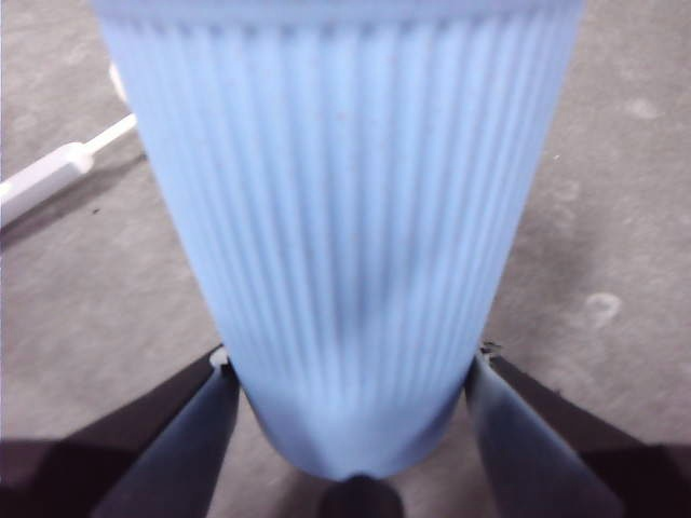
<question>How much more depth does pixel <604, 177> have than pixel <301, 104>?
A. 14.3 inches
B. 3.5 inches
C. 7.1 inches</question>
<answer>C</answer>
